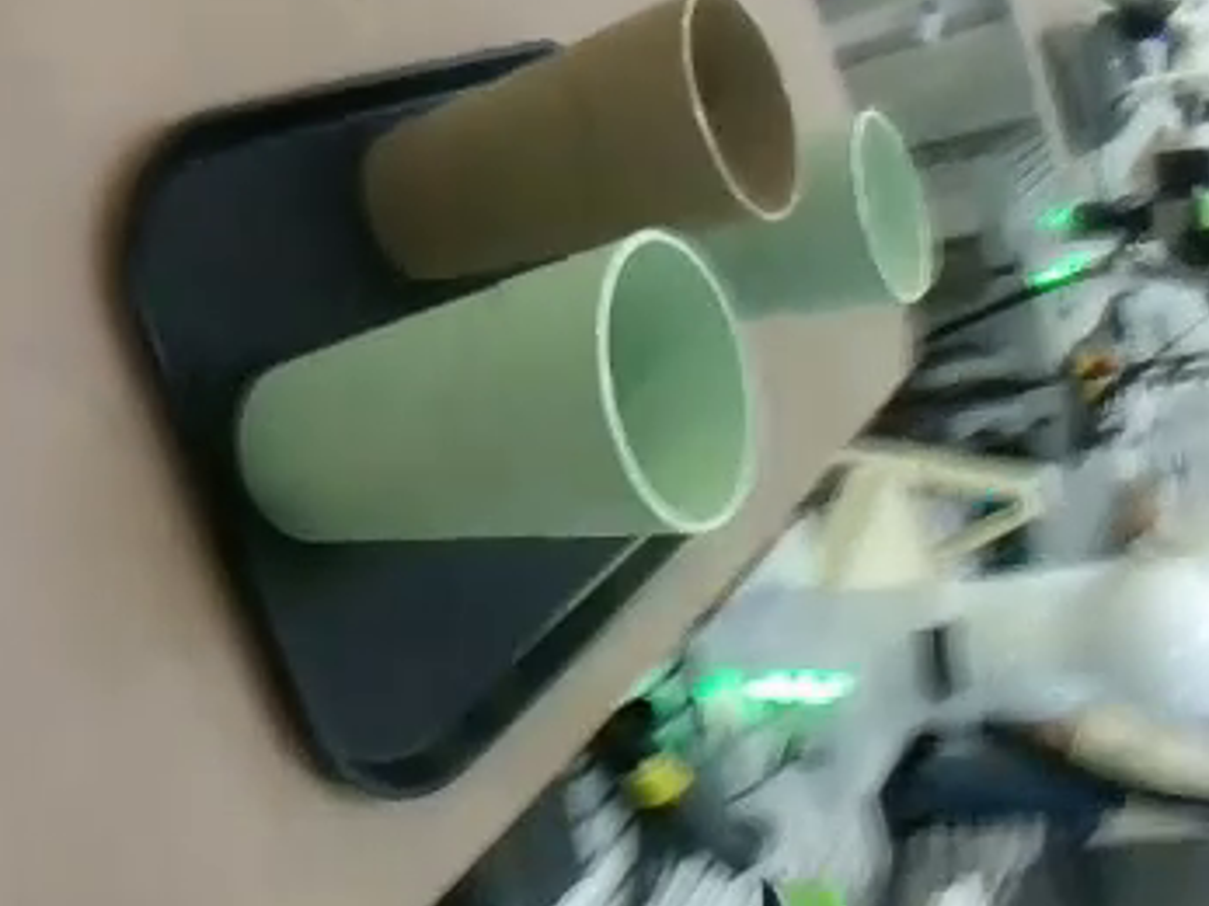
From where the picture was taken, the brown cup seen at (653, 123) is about 40.6 cm away.
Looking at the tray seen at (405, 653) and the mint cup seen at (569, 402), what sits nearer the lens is the mint cup.
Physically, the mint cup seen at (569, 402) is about 16.4 cm in length.
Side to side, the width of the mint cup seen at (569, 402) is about 7.3 cm.
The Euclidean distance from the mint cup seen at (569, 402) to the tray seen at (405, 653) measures 17.8 cm.
